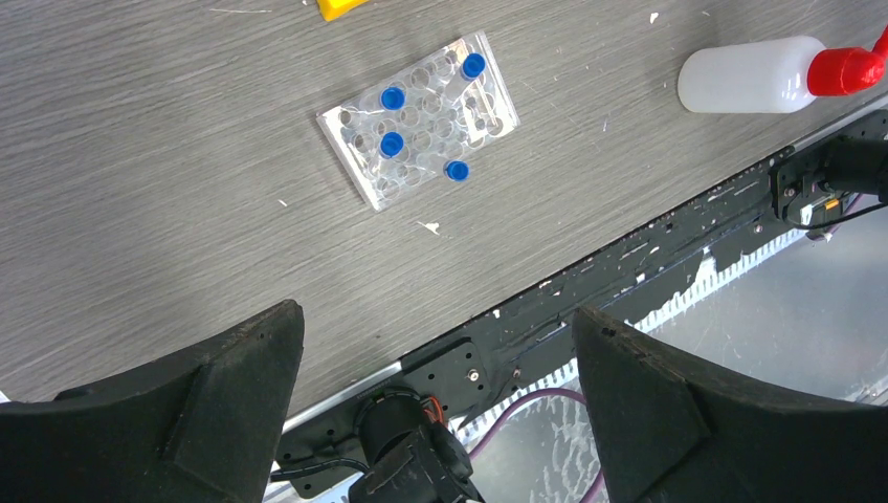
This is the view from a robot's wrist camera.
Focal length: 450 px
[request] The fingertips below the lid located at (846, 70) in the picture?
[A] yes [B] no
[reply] A
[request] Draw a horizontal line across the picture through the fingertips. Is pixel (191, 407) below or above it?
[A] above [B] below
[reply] B
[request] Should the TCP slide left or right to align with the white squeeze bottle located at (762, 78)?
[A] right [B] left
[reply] A
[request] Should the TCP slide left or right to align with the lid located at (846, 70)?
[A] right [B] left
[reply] A
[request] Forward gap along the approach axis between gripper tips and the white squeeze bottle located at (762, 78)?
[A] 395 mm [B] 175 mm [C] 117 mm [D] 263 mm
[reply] D
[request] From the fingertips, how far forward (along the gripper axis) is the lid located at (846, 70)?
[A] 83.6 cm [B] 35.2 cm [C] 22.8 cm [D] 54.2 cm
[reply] C
